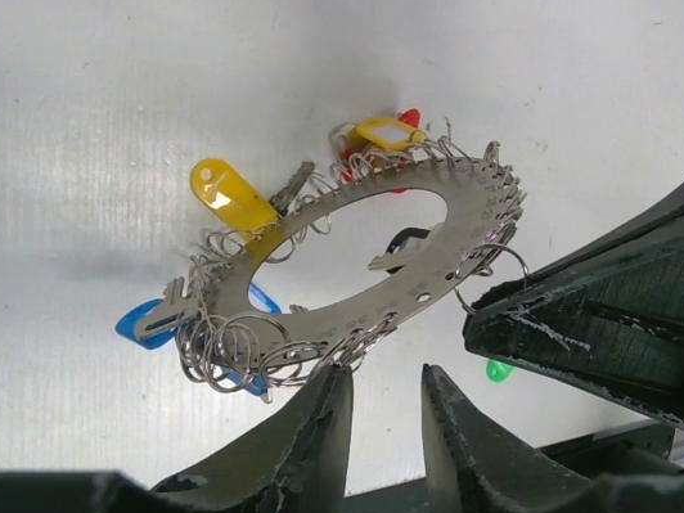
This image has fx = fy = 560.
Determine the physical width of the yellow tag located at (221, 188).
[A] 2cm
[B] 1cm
[A] 2cm
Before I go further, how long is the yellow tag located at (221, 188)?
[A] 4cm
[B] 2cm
[A] 4cm
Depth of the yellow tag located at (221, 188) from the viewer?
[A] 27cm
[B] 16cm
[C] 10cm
[A] 27cm
